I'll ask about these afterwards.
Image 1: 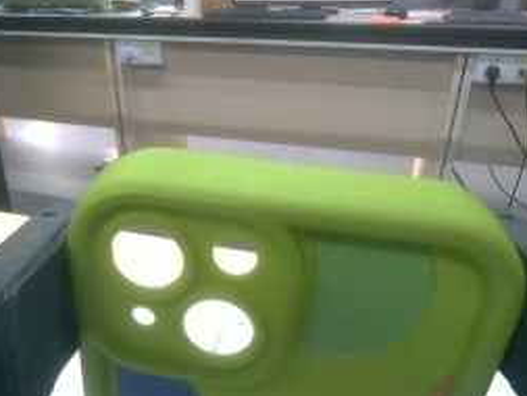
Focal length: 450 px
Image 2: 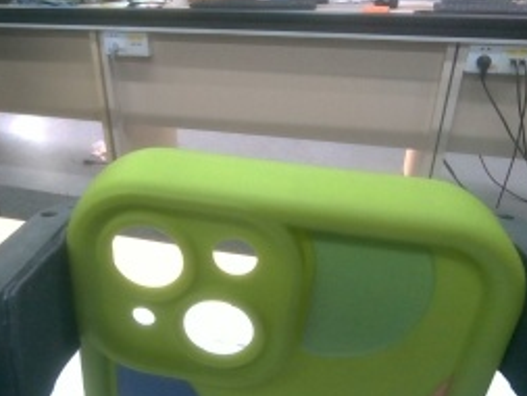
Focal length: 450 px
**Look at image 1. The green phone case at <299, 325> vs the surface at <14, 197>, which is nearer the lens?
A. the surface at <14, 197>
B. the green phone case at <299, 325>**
B

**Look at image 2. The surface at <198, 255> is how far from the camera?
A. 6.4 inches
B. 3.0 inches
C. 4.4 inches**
B

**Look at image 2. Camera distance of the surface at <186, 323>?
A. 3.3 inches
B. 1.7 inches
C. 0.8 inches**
A

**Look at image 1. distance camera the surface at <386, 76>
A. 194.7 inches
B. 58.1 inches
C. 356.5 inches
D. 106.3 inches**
B

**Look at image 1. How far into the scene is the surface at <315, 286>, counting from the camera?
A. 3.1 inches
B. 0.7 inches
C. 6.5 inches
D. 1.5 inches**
A

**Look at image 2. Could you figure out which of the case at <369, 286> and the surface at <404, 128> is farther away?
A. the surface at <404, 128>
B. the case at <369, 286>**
A

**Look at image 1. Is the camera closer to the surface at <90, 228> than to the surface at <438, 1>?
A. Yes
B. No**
A

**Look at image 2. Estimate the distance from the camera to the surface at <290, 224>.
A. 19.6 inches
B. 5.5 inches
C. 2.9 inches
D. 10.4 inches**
C

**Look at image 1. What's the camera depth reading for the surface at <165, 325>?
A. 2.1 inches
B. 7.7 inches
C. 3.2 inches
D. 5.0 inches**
C

